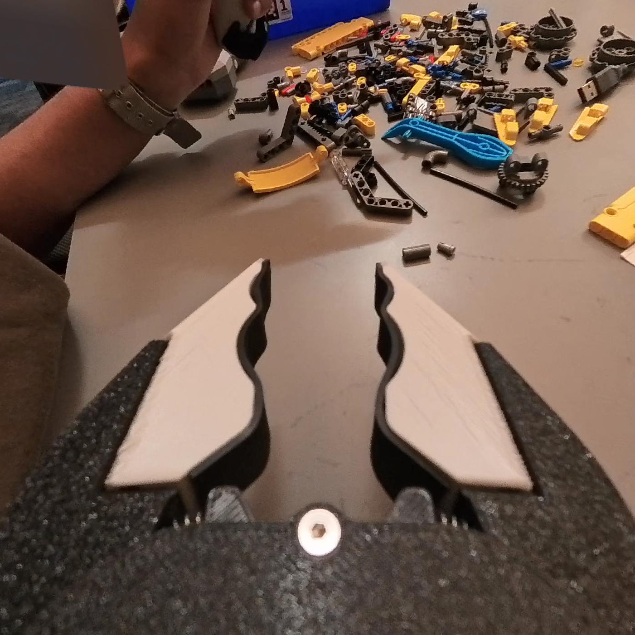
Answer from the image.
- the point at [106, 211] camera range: 12 inches
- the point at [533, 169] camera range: 9 inches
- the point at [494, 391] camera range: 3 inches
